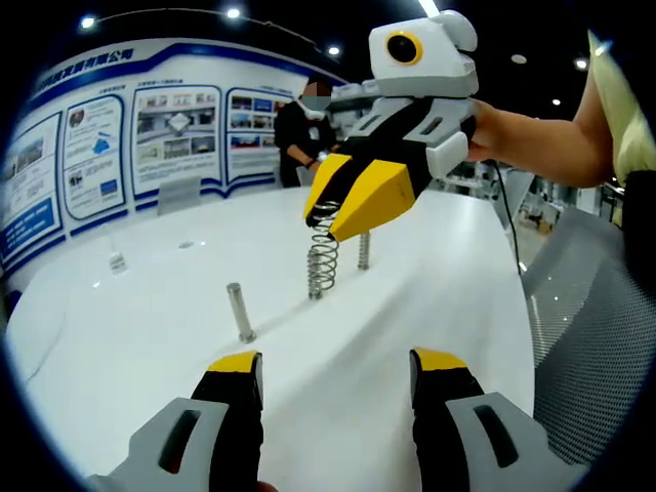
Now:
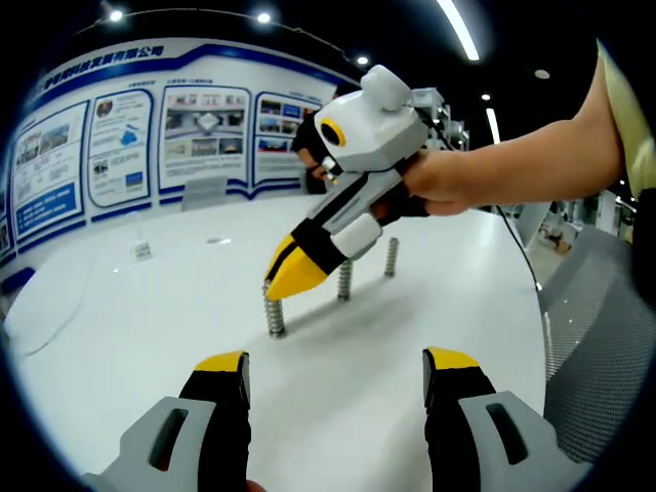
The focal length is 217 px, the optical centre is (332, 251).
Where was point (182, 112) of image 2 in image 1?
[154, 114]
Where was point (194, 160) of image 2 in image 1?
[167, 162]
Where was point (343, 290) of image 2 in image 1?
[314, 288]
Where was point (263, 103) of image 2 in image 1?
[234, 98]
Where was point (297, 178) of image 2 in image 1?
[271, 173]
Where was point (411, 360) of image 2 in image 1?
[390, 358]
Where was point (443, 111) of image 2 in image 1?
hidden
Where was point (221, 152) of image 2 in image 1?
[194, 152]
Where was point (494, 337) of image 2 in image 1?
[478, 326]
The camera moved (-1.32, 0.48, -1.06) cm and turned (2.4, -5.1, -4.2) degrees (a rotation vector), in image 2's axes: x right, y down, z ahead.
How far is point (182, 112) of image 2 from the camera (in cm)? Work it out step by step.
Same point in image 1: (154, 114)
Lens distortion: too large to triangulate
Estimated depth ≈ 135.4 cm
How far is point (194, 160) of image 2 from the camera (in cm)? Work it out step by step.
Same point in image 1: (167, 162)
Lens distortion: too large to triangulate
Estimated depth ≈ 163.4 cm
